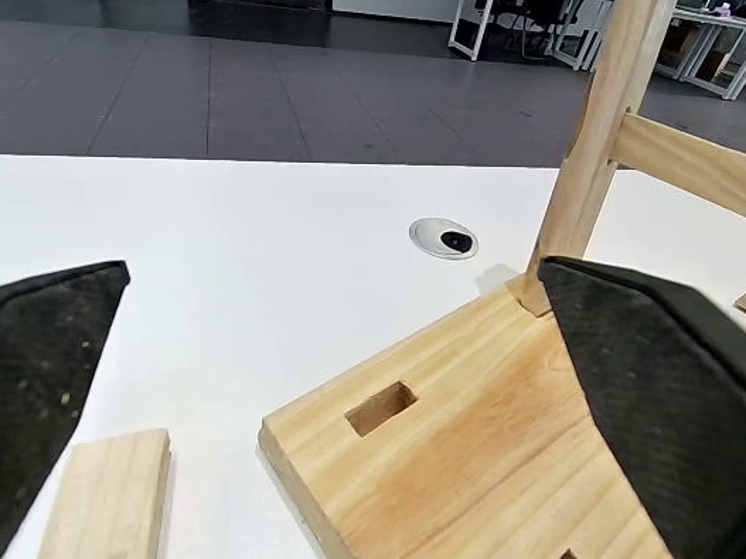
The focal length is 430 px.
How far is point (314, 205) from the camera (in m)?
0.405
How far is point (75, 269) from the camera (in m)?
0.083
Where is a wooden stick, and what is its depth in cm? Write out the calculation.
Position in the image: (101, 541)
Edge pixels: (55, 501), (160, 515)
Size in pixels = sqrt((160 - 55)^2 + (515 - 501)^2) = 106 px
Real size: about 3.8 cm
Distance = focal length * real size / size in pixels = 430 * 3.8 / 106 = 15.4 cm
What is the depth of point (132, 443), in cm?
17.8
